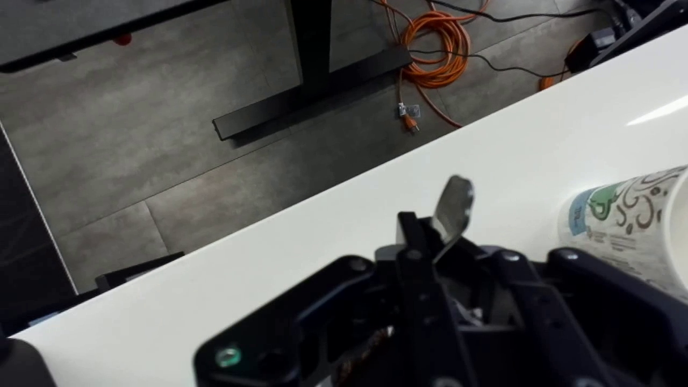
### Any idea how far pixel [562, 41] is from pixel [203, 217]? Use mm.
about 1246 mm

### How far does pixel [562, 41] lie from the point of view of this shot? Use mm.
about 1254 mm

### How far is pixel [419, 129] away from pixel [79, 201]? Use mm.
about 1038 mm

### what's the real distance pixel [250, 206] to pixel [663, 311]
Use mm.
about 1150 mm

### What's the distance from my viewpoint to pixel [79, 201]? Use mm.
about 1167 mm

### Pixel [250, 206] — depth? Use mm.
about 1187 mm

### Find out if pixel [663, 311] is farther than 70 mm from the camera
yes

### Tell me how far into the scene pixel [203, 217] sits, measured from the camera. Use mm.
about 1182 mm

